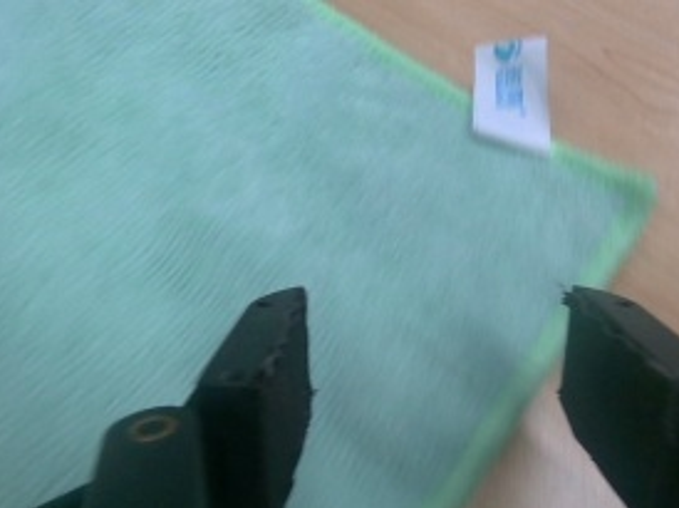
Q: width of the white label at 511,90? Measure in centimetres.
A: 2.2 cm
